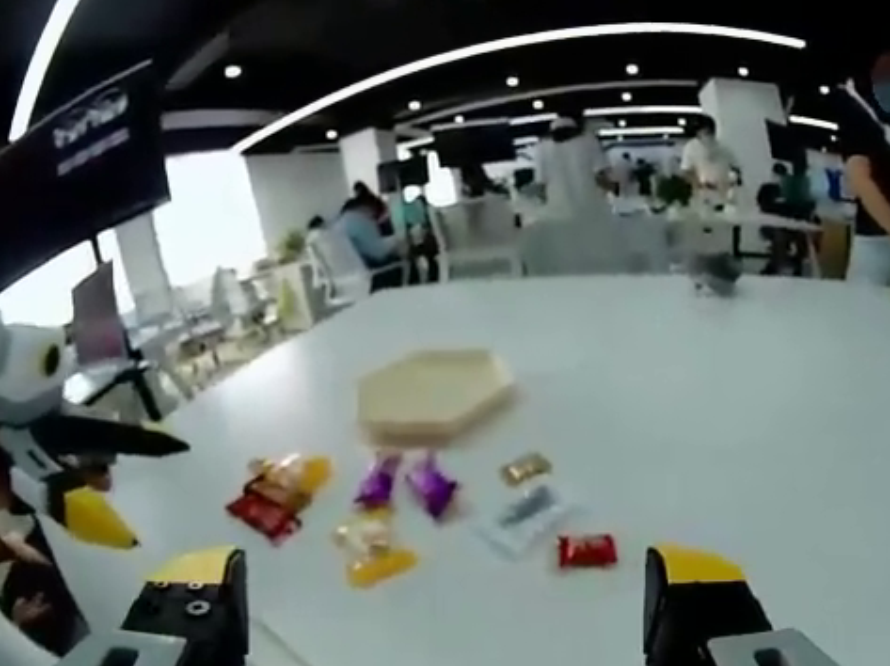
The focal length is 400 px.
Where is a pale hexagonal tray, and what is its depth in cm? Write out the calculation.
Pixel: (429, 396)
Opposite edges: (357, 400), (511, 394)
Span in the image = sqrt((511 - 357)^2 + (400 - 394)^2) = 154 px
Physical span: about 19.8 cm
Depth = focal length * physical span / span in the image = 400 * 19.8 / 154 = 51.4 cm
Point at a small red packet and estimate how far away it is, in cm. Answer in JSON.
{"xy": [576, 550], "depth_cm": 25.1}
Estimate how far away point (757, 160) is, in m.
3.471
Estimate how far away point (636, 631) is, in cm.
18.7
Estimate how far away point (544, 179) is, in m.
2.087
